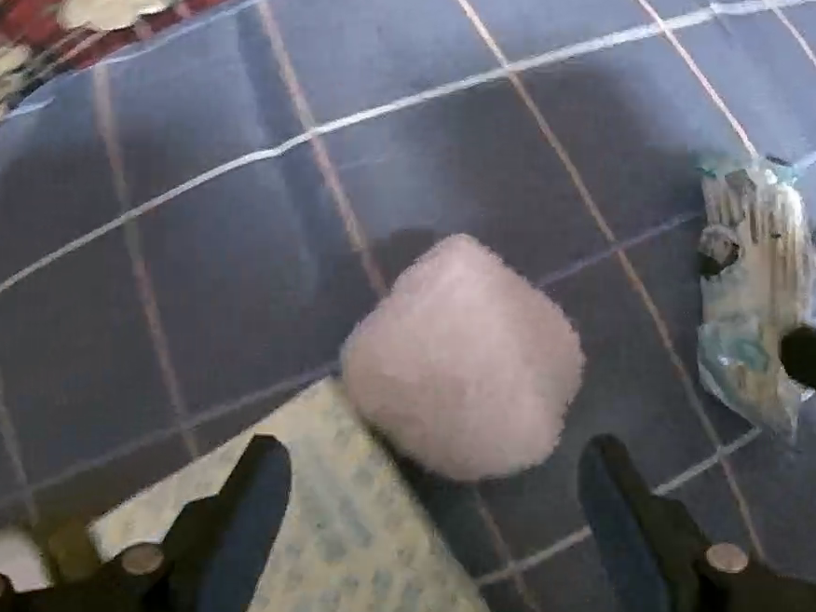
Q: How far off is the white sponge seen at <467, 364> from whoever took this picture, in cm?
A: 16.4 cm.
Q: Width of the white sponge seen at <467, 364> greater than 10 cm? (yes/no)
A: No.
